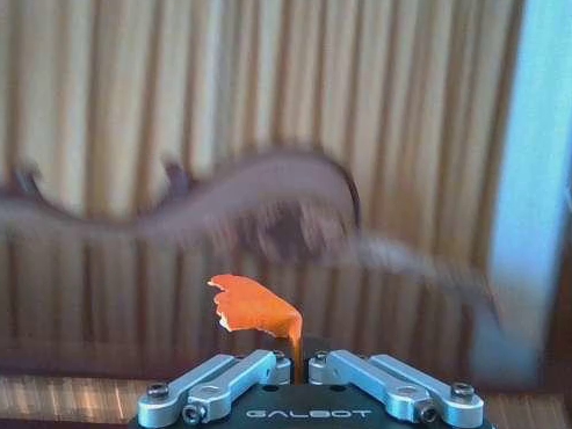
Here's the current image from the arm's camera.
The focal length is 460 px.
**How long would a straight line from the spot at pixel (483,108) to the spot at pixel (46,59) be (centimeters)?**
233.1cm

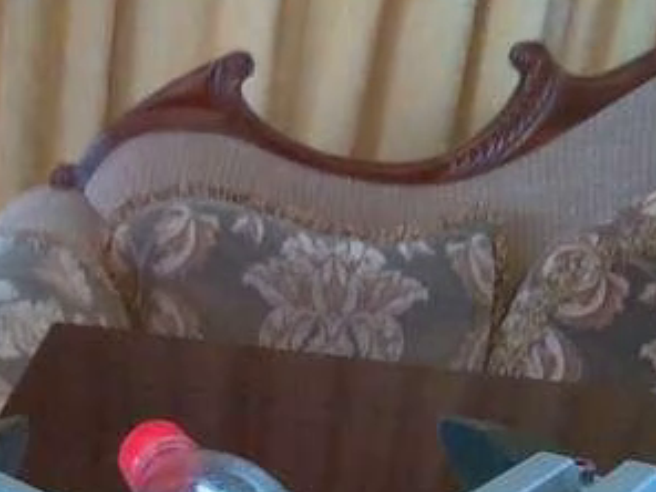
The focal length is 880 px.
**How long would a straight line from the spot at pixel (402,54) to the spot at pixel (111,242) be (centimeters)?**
105.5cm

